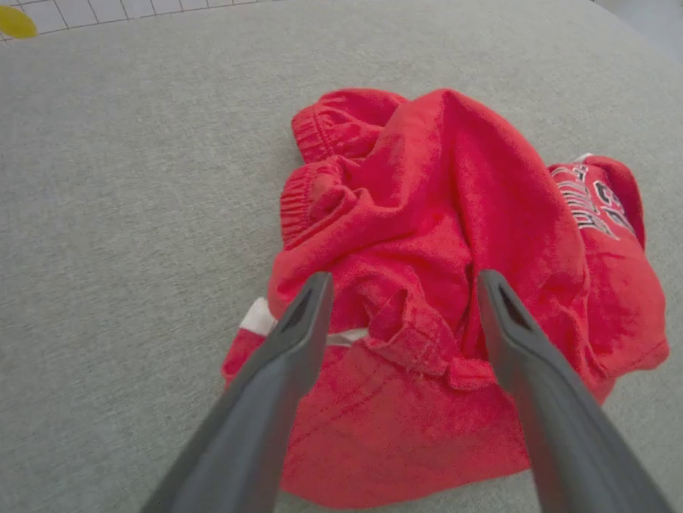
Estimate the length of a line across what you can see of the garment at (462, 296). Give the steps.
Actual size ≈ 16.4 cm
Edge pixels: (405, 499), (511, 126)
Size in the image = √((511 − 405)² + (499 − 126)²) = 388 px
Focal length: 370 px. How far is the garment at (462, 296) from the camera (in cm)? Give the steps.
Distance from the camera = focal length × actual size / size in the image = 370 × 16.4 / 388 = 15.6 cm
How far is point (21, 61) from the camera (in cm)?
22.0
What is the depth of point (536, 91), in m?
0.311
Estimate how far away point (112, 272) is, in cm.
16.2
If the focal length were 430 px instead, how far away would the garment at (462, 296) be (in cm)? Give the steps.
Distance from the camera = focal length × actual size / size in the image = 430 × 16.4 / 388 = 18.2 cm
